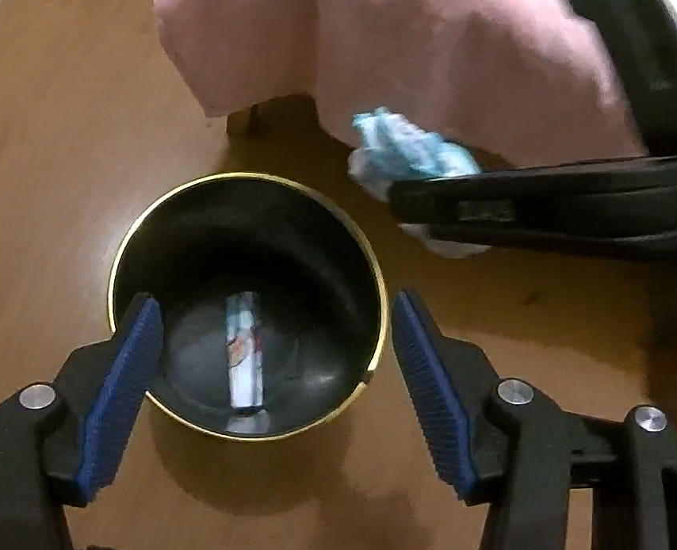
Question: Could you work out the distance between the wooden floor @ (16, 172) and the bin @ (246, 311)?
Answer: 15.8 inches

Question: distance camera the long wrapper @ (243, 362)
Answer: 22.2 inches

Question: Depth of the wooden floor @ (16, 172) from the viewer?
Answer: 23.2 inches

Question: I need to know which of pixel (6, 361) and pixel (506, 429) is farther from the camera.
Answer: Pixel (6, 361)

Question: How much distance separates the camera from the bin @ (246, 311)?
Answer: 23.2 inches

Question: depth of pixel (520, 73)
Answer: 15.0 inches

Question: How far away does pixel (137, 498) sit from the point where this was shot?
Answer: 20.8 inches

